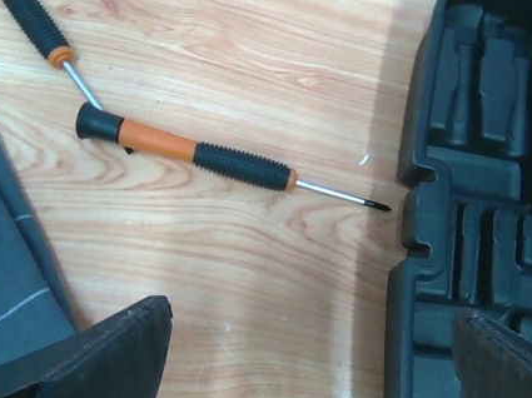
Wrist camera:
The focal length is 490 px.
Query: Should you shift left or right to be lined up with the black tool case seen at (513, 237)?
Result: right
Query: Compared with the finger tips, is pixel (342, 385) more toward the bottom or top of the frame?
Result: bottom
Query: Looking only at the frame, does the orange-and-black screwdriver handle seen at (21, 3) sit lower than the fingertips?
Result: no
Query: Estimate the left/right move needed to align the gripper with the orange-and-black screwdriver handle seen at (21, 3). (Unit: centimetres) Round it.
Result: 13 left
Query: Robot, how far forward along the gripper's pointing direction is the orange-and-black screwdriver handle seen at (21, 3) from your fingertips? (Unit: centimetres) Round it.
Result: 14
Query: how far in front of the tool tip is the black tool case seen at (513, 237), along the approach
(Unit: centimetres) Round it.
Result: 7
